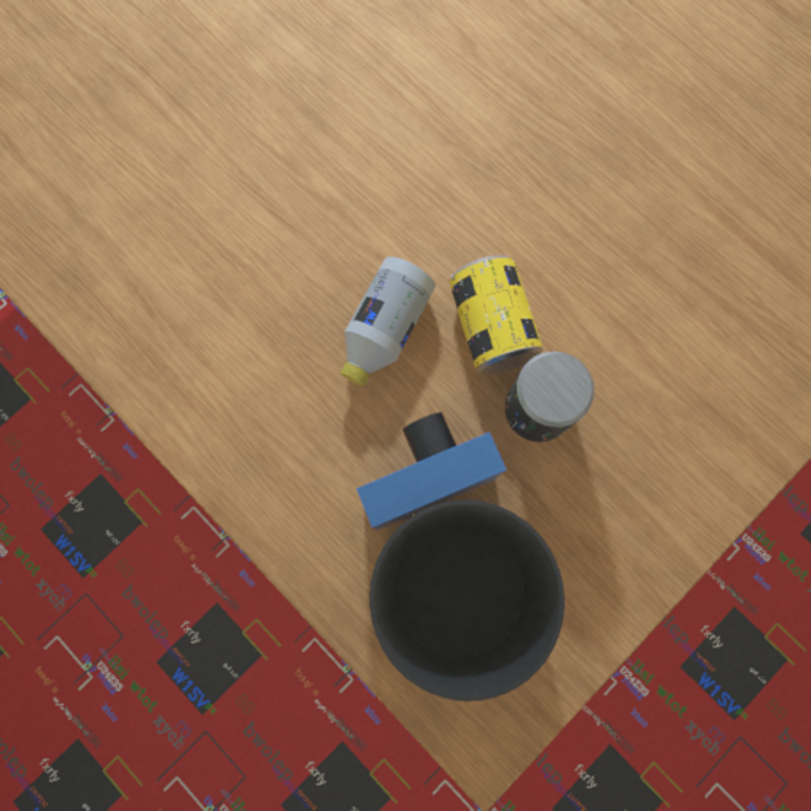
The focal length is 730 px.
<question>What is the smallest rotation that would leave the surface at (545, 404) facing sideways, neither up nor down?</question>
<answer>90 degrees</answer>
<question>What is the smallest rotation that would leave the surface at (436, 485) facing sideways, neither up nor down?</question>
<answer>90 degrees</answer>
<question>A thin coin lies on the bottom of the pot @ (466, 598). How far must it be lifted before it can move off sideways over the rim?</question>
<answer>12.6cm</answer>
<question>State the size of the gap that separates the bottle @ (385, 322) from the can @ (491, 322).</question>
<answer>1.5cm</answer>
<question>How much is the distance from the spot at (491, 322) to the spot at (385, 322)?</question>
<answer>10.9cm</answer>
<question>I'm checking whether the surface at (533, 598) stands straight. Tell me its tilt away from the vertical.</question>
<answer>10 degrees</answer>
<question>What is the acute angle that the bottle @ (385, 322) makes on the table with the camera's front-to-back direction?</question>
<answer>32 degrees</answer>
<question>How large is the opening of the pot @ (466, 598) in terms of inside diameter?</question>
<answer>16.3cm</answer>
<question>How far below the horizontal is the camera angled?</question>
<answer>79 degrees</answer>
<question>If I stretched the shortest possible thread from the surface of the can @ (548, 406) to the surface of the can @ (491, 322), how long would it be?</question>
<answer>1.3cm</answer>
